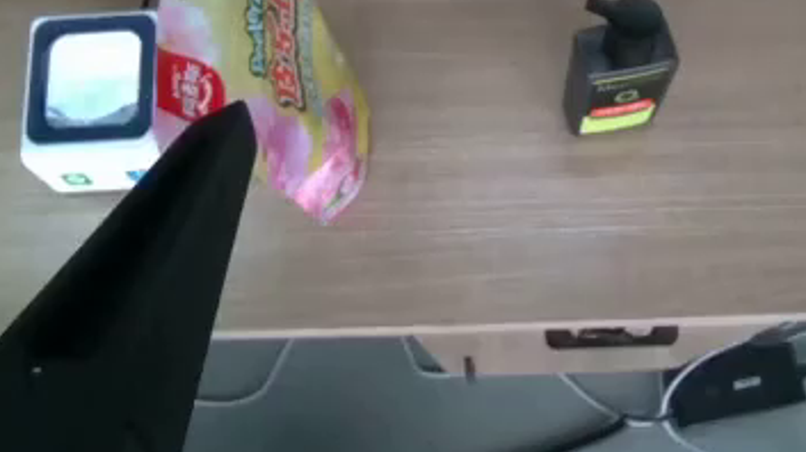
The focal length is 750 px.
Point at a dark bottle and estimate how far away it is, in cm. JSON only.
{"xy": [626, 58], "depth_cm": 46.2}
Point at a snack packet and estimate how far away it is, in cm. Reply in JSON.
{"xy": [245, 44], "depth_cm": 39.3}
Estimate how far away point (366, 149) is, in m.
0.520
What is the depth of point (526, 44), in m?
0.560
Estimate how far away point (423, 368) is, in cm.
115.6
